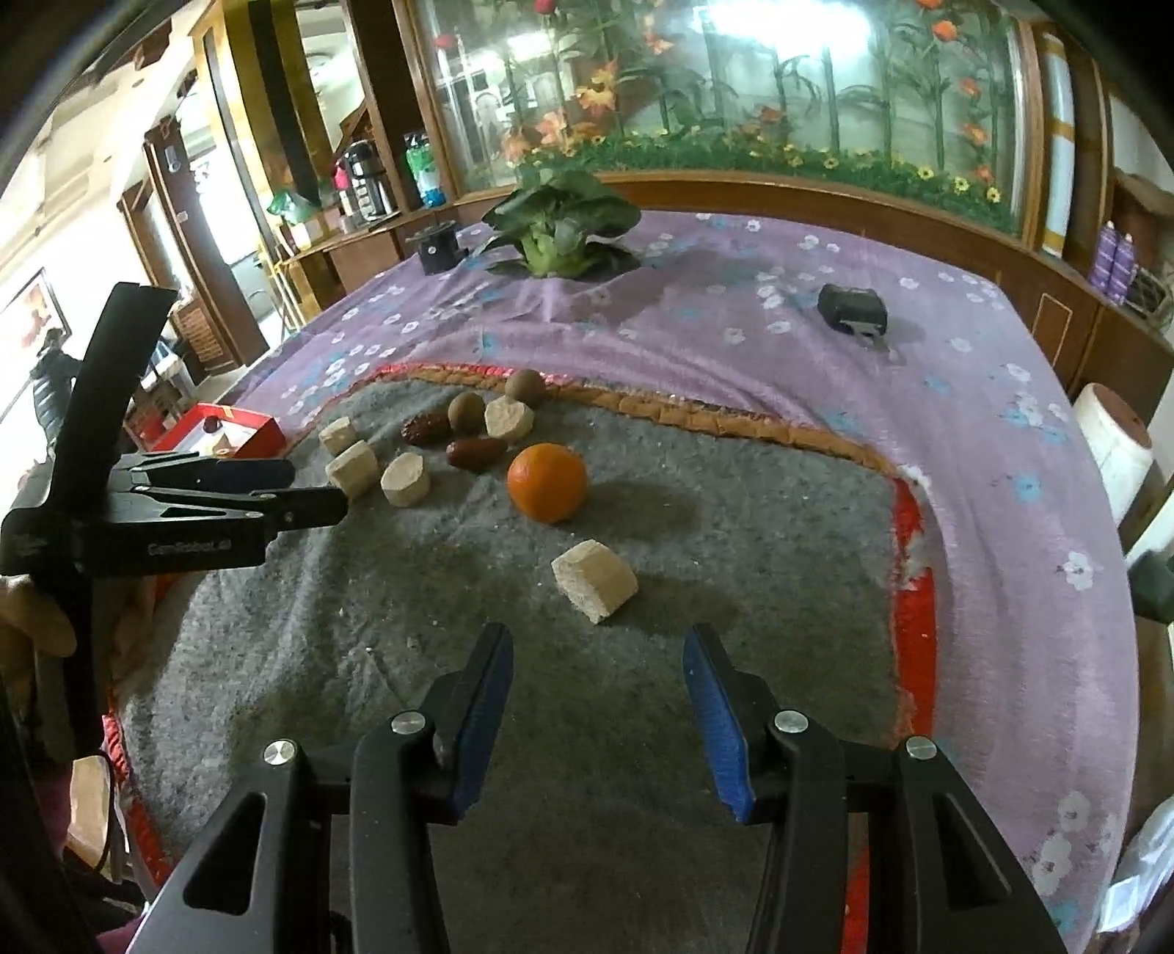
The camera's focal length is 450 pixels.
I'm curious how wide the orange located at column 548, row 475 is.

34mm

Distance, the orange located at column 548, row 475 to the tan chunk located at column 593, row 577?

51mm

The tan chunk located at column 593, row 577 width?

26mm

